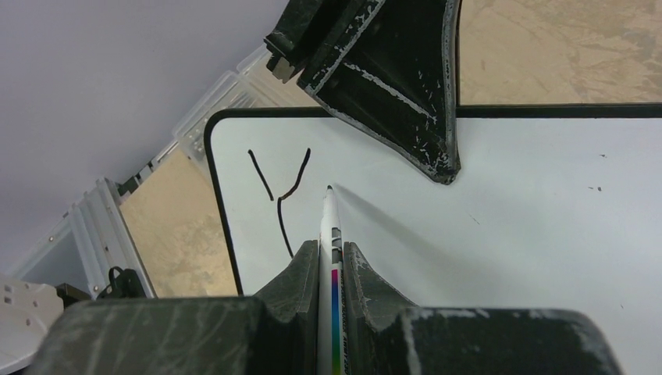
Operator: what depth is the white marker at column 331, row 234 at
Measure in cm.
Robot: That's 14.2 centimetres.
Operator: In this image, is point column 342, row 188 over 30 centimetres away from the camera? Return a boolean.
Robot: false
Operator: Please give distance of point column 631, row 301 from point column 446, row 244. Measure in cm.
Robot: Straight line: 8.4 centimetres.
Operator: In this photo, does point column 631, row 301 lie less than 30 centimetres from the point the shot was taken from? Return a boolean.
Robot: true
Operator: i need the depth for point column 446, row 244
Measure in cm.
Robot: The depth is 17.8 centimetres.
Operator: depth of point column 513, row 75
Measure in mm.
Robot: Around 389 millimetres.
